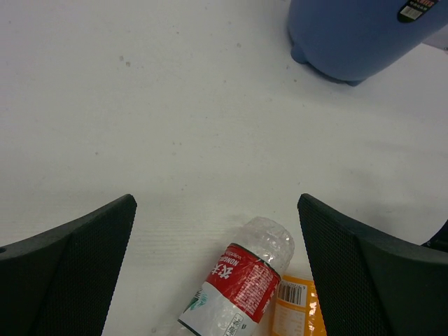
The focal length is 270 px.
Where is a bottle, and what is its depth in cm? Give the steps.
Pixel: (229, 304)
Edge pixels: (211, 271), (266, 308)
Size in pixels = √((266 - 211)² + (308 - 271)²) = 66 px
Real size ≈ 6.0 cm
Depth = focal length · real size / size in pixels = 270 · 6.0 / 66 = 24.5 cm
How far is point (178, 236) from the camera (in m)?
0.29
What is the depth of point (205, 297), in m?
0.24
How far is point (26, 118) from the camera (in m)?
0.28
